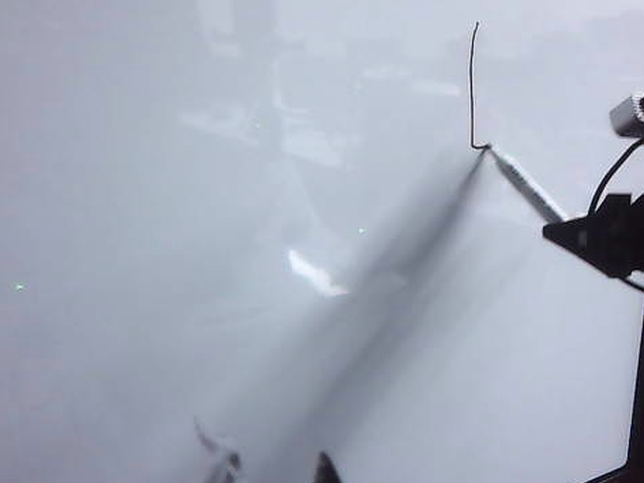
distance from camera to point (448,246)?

57 cm

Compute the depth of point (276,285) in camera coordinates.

50 cm

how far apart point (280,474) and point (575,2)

50 cm

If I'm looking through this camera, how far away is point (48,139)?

39 cm

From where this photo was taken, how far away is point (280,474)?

55 cm

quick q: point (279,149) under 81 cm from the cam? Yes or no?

yes

